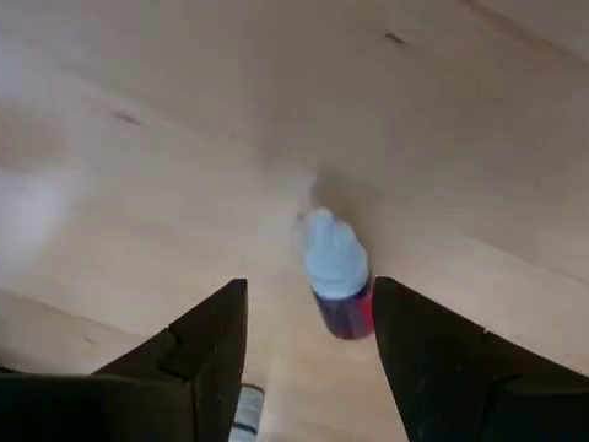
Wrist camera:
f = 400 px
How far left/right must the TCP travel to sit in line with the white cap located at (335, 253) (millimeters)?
11 mm to the right, more or less.

